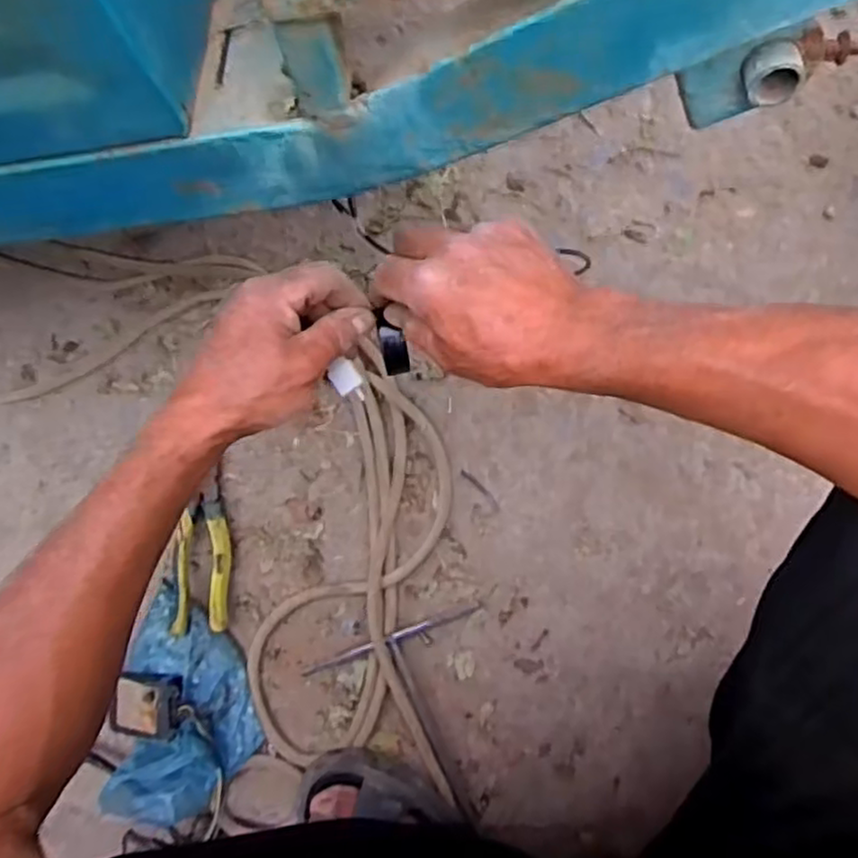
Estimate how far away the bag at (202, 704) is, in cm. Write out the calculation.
Edges: (171, 578), (125, 820)
Physical size ≈ 24.1 cm
Size in pixels = √((171 - 125)² + (820 - 578)²) = 246 px
Focal length ≈ 720 px
Depth = focal length × physical size / size in pixels = 720 × 24.1 / 246 = 70.5 cm
